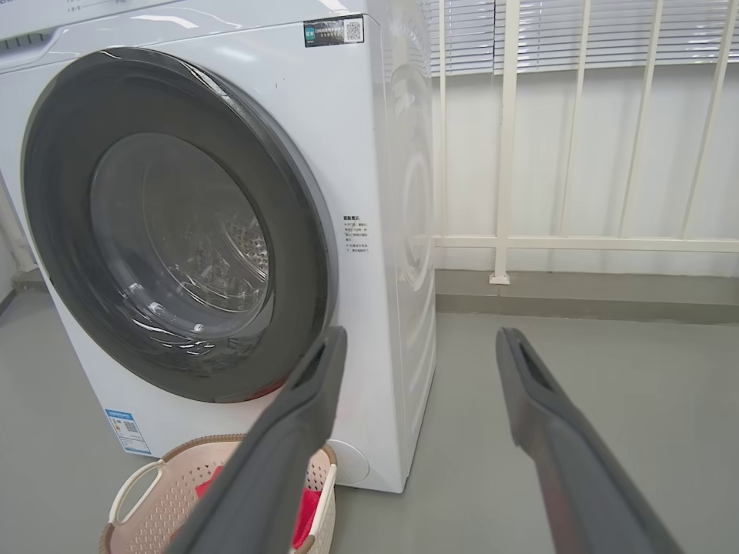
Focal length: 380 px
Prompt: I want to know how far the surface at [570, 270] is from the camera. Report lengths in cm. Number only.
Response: 130.3

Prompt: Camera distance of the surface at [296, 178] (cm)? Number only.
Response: 41.9

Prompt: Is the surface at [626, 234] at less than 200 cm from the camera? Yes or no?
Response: Yes

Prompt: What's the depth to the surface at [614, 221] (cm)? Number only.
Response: 114.4

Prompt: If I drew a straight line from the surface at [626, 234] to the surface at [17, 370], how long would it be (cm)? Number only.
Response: 191.1

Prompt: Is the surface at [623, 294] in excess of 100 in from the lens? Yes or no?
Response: No

